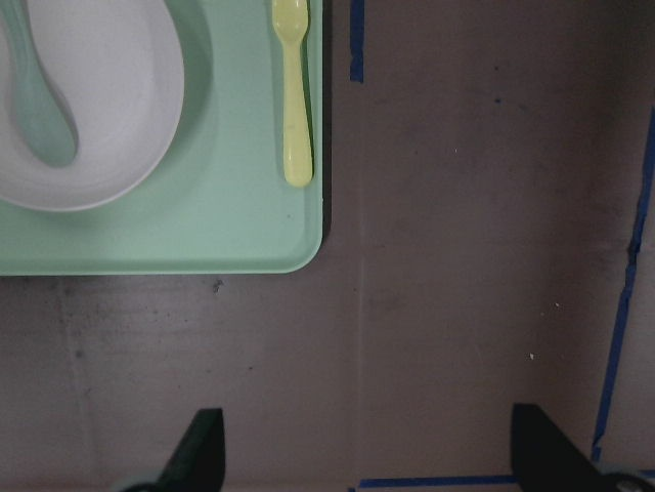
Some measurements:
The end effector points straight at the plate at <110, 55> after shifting 17.2 cm to the left and 17.6 cm up.
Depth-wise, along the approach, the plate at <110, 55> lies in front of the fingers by 19.8 cm.
